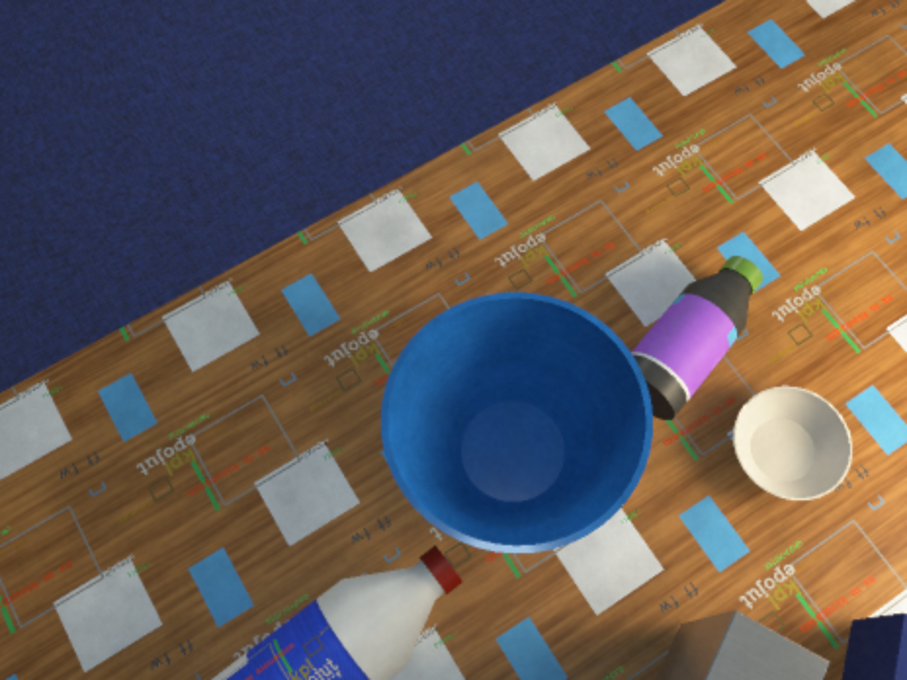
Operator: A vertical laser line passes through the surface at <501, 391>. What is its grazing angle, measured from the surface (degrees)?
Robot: 39
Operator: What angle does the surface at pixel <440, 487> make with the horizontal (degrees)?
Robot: 59
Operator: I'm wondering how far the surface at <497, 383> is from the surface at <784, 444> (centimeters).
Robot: 21
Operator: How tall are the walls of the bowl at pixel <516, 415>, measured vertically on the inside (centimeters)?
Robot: 9
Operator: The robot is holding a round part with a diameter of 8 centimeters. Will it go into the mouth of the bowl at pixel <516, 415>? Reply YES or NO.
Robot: YES
